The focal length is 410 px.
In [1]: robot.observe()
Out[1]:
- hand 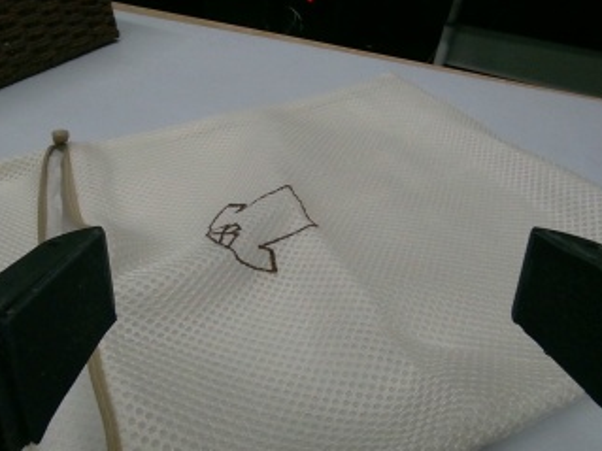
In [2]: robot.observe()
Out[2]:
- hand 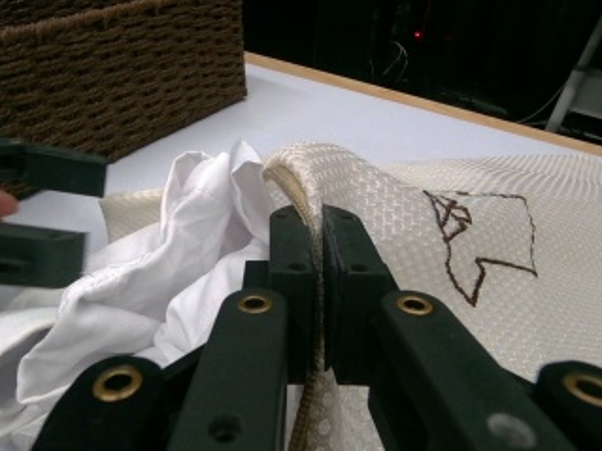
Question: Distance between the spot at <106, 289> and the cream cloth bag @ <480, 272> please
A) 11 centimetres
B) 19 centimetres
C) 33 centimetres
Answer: B) 19 centimetres

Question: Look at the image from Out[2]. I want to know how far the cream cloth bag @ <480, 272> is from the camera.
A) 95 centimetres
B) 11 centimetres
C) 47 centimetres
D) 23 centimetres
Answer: D) 23 centimetres

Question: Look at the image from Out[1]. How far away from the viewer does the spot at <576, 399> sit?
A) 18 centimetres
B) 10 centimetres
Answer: A) 18 centimetres

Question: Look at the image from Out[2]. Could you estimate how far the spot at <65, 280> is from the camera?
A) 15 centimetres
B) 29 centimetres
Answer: A) 15 centimetres

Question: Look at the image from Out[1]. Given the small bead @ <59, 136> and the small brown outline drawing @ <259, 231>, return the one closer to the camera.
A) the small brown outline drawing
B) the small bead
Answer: A) the small brown outline drawing

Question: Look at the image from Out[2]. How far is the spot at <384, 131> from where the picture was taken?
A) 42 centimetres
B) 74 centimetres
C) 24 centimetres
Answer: A) 42 centimetres

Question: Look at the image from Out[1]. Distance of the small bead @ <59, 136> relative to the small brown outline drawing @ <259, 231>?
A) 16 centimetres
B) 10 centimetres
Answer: A) 16 centimetres

